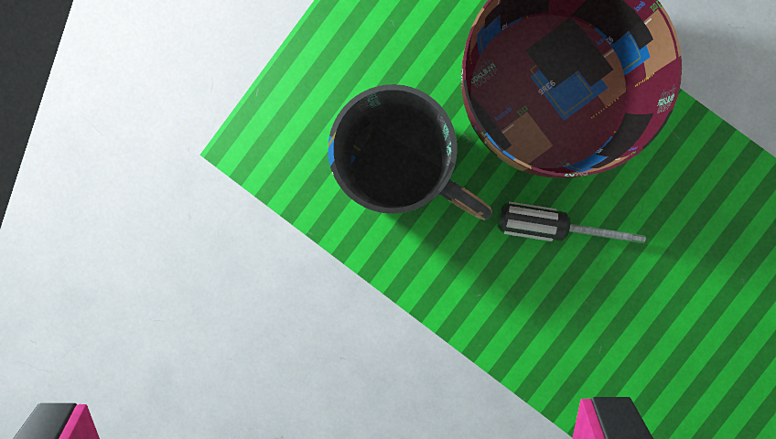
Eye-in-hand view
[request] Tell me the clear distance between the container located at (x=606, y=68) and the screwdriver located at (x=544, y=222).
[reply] 2.4cm
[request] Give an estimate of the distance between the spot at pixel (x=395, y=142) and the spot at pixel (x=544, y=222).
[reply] 12.5cm
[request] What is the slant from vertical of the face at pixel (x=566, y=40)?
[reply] 90°
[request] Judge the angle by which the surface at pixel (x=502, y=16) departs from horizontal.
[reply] 79°
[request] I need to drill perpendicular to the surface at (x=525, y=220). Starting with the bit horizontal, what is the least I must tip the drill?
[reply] 82°
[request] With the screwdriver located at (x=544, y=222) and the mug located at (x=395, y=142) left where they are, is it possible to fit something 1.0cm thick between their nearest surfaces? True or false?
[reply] true
